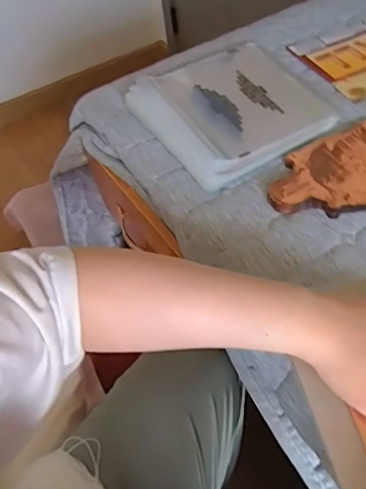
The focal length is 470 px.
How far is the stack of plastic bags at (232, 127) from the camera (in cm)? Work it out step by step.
Edges: (126, 94), (337, 118)
True size ≈ 28.4 cm
Apparent size = √((337 − 126)² + (118 − 94)²) = 212 px
Depth = focal length × true size ÷ apparent size = 470 × 28.4 ÷ 212 = 63.0 cm
